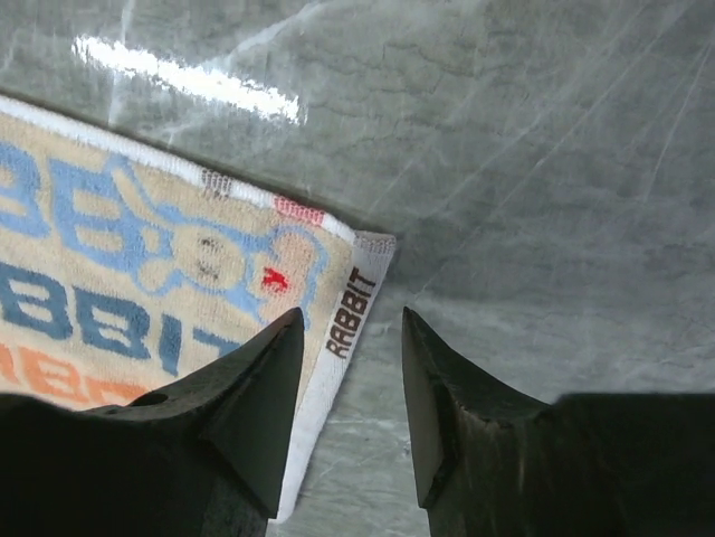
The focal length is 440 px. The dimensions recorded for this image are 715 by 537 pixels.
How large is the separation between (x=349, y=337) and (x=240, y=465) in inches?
4.14

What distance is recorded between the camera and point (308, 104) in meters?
0.13

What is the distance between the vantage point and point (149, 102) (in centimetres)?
13.5

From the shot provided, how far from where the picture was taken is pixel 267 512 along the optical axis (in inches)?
3.90

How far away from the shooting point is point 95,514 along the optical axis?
0.144 feet

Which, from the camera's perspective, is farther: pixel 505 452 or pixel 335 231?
pixel 335 231

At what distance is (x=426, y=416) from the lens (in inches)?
3.41

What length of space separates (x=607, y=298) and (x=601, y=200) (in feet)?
0.13

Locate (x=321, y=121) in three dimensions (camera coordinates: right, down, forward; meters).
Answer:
(-0.013, -0.042, 0.129)

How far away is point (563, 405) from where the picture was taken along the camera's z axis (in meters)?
0.03

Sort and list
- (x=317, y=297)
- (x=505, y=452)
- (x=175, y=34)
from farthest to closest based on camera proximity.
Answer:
(x=317, y=297) > (x=175, y=34) > (x=505, y=452)

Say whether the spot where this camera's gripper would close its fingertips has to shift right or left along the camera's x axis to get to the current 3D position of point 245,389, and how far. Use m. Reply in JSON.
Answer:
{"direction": "left", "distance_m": 0.017}

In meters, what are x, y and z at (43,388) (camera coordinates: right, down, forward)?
(-0.188, 0.071, 0.253)

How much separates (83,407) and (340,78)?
25.4cm

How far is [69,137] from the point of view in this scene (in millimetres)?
147

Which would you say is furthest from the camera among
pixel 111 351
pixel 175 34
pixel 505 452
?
pixel 111 351

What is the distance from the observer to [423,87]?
118 mm

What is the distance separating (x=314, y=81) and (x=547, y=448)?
0.11 m

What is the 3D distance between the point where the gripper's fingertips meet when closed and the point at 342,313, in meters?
0.03

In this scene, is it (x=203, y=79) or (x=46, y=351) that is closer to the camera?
(x=203, y=79)

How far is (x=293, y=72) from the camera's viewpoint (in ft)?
0.40

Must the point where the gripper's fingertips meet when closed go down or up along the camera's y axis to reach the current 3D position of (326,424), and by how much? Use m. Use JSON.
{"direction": "down", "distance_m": 0.063}

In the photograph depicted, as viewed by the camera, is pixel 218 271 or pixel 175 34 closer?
pixel 175 34

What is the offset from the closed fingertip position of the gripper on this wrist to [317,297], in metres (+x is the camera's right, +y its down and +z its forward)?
(-0.013, -0.006, 0.023)

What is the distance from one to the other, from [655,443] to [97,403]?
290 mm

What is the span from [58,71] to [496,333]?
0.17 metres

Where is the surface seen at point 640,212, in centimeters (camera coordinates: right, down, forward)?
(8.1, -1.6, 12.9)
